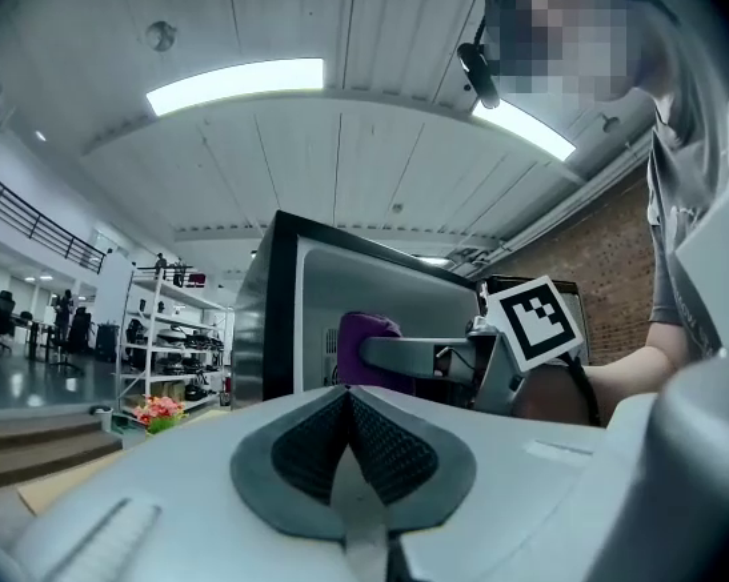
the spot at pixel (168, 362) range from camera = 73.4 inches
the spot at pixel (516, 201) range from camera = 95.4 inches
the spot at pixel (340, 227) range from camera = 116.2 inches
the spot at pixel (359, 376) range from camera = 7.3 inches
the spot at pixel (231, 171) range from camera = 65.7 inches
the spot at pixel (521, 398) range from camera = 5.0 inches
